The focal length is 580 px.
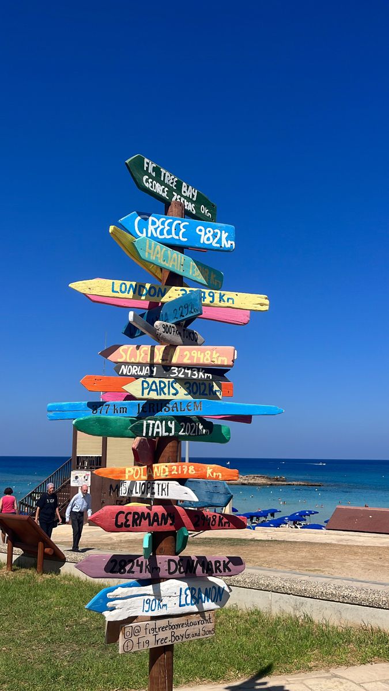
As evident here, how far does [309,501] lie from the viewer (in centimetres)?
7125

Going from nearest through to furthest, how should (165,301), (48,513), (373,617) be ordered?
(165,301), (373,617), (48,513)

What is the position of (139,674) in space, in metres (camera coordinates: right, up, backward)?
(-0.58, -3.43, -6.00)

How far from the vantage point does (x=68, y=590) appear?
9.32m

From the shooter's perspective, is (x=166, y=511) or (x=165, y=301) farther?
(x=165, y=301)

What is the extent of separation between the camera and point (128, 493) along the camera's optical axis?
15.7 ft

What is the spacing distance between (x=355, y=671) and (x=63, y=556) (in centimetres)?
609

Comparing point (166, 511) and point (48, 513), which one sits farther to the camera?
point (48, 513)

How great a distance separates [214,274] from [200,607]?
123 inches

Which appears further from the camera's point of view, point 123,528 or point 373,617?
point 373,617

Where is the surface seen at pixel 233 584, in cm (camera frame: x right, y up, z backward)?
(57, -349, -840)

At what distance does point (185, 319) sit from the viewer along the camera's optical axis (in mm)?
5117

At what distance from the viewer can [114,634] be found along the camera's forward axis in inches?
171

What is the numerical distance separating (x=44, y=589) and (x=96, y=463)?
11.0m

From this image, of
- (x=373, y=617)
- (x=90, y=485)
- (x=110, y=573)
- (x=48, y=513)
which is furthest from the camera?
(x=90, y=485)

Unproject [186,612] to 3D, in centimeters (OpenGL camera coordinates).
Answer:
(-6, -213, -457)

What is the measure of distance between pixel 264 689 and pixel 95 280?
4230mm

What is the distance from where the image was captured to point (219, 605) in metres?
4.73

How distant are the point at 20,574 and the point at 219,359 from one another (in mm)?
7644

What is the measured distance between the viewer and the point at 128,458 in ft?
66.9

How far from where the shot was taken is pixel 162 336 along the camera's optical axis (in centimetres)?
505

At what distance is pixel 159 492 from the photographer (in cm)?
467

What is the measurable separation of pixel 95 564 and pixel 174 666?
2.54 metres
